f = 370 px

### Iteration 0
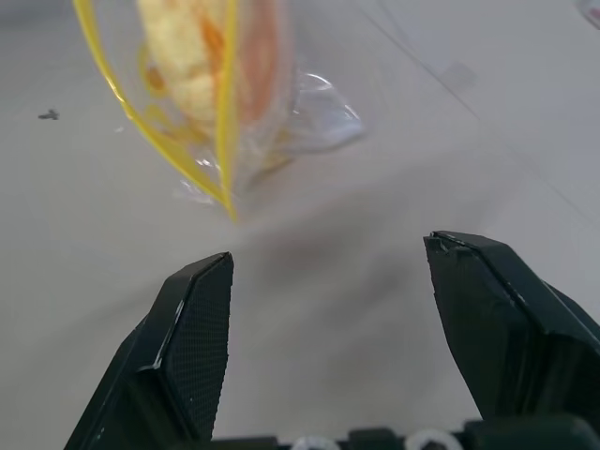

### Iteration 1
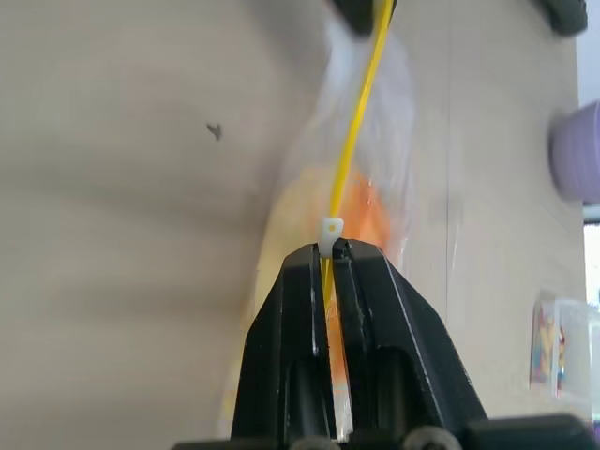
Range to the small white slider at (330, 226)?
I'd estimate 4.0 in.
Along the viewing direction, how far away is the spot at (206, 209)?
Looks like 6.6 in.
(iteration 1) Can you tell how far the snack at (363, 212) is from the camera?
About 8.4 in.
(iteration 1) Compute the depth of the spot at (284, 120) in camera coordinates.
I'd say 7.9 in.
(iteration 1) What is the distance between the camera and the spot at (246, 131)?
It's 7.3 in away.
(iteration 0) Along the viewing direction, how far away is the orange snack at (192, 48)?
4.9 in or so.
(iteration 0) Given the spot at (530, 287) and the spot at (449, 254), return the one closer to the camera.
The spot at (530, 287), I think.
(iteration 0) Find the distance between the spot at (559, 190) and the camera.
Around 7.8 in.
